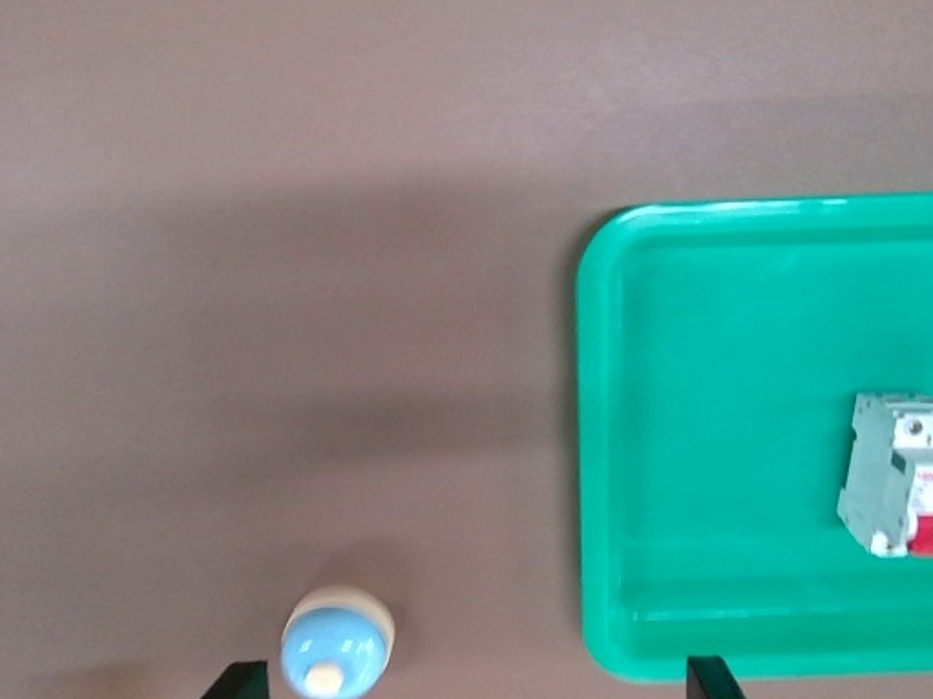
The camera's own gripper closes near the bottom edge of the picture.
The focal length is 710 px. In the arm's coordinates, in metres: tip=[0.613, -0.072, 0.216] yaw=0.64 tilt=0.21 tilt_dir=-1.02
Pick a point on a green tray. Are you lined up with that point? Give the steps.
Green tray: at (736, 320)
Where the gripper would land: (506, 392)
Gap right in the picture ≈ 0.119 m
Gap up in the picture ≈ 0.037 m
Picture right, in the arm's axes = (cos(yaw), sin(yaw)) = (cos(0.64), sin(0.64)) = (0.802, 0.597)
Picture up, in the arm's axes = (-sin(yaw), cos(yaw)) = (-0.597, 0.802)
Move = gap right · picture right + gap up · picture up = 0.119 · (0.802, 0.597) + 0.037 · (-0.597, 0.802) = (0.073, 0.101) m
Goal = tip + move = (0.613, -0.072) + (0.073, 0.101) = (0.686, 0.029) m
Distance to move = √(0.073² + 0.101²) = 0.125 m
Lined up (within 0.02 m)? 0.125 ≥ 0.02, so no
